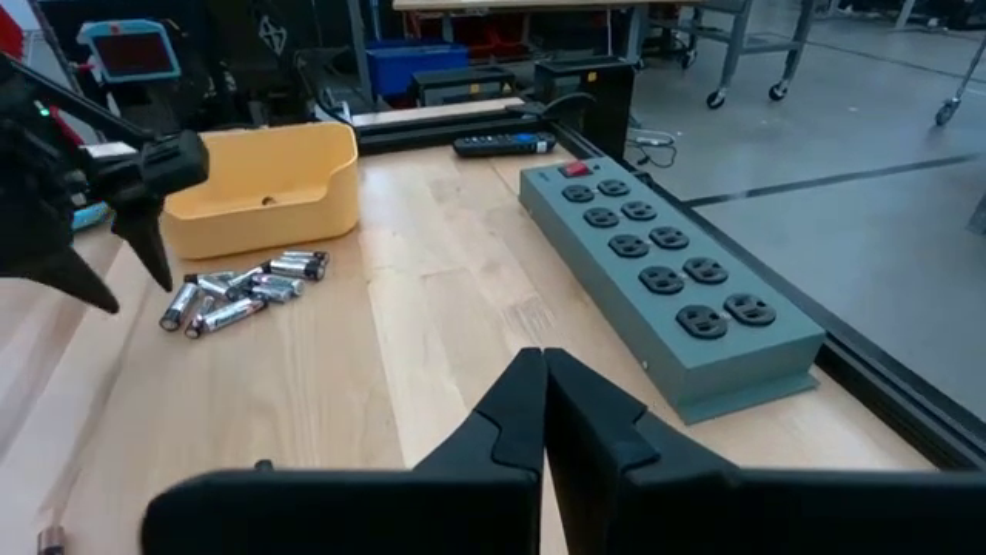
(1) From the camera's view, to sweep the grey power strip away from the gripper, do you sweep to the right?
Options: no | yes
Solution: yes
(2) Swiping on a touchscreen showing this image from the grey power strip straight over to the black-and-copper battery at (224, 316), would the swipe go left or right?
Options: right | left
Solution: left
